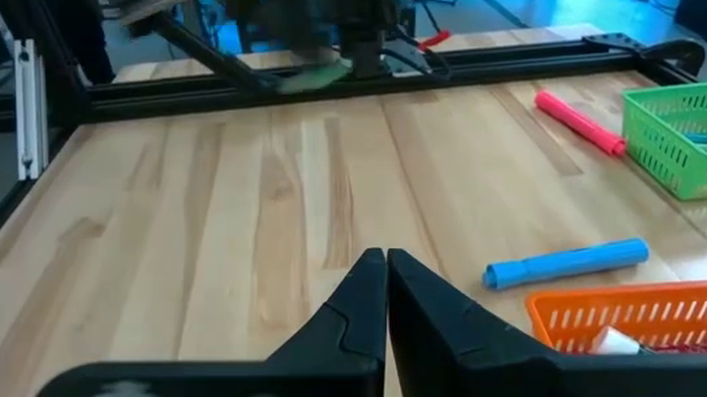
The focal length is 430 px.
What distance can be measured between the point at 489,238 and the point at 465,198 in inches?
2.04

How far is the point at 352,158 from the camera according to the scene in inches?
17.49

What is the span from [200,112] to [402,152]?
10.42 inches

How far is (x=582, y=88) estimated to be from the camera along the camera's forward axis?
539mm

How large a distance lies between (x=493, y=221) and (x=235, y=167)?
25.5 cm

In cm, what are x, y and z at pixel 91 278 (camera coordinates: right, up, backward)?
(-20.5, -6.2, -33.4)

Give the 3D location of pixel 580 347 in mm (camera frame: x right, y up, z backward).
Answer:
(131, -86, -249)

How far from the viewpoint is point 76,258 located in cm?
35.1

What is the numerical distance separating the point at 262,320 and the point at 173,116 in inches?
13.50

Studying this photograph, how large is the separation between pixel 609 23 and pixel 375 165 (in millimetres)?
3288

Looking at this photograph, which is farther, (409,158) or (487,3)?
(487,3)

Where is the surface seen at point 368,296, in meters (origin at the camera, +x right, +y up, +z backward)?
(0.003, -0.018, -0.078)

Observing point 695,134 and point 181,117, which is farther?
point 181,117

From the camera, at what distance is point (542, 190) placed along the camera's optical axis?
391 mm

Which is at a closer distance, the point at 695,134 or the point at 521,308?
the point at 521,308

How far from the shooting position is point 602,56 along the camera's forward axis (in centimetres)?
57.0

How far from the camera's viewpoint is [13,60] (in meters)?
0.46

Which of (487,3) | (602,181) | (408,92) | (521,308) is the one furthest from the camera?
(487,3)

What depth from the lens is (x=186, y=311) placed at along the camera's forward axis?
12.07 inches

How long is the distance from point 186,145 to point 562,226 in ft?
1.27

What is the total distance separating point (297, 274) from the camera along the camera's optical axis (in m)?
0.33

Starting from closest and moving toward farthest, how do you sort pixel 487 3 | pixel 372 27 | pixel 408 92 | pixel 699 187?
pixel 699 187 → pixel 372 27 → pixel 408 92 → pixel 487 3

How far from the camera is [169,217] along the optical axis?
38.6 centimetres
